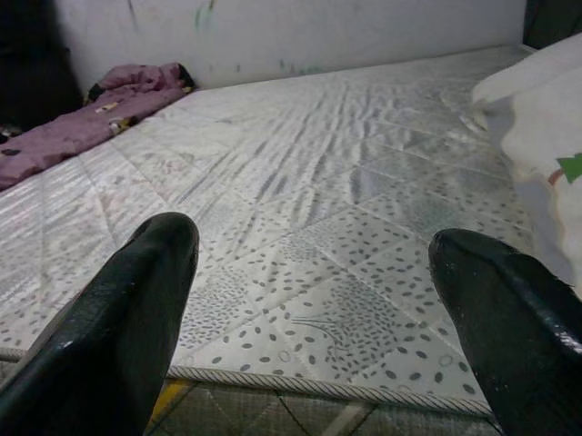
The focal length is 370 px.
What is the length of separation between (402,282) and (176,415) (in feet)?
0.759

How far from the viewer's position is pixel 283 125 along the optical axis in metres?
0.890

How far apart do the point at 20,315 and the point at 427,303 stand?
43.6 cm

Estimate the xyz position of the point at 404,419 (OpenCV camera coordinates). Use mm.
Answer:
(78, 140, 253)

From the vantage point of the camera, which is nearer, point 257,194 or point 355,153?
point 257,194

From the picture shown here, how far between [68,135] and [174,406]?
42.09 inches

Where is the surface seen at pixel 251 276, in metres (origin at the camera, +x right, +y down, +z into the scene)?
(-0.043, 0.065, 0.400)

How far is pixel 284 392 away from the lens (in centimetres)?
28.0

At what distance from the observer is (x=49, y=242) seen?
1.870 ft

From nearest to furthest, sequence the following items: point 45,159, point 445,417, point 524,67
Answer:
1. point 445,417
2. point 524,67
3. point 45,159

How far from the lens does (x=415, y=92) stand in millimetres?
961

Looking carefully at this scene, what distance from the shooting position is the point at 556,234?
299mm

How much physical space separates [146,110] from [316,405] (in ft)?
4.136

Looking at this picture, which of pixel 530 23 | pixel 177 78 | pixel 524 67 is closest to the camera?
pixel 524 67

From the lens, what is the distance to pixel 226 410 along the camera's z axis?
0.956 feet

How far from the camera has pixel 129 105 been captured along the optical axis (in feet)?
4.493

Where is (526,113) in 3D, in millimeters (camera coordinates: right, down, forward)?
(272, -119, 422)

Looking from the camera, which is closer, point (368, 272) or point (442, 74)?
point (368, 272)

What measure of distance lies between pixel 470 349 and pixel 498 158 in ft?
1.854

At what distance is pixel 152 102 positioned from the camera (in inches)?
53.65

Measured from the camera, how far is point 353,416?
26.2 cm

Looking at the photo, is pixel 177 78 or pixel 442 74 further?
pixel 177 78

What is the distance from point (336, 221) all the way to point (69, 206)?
1.697 ft
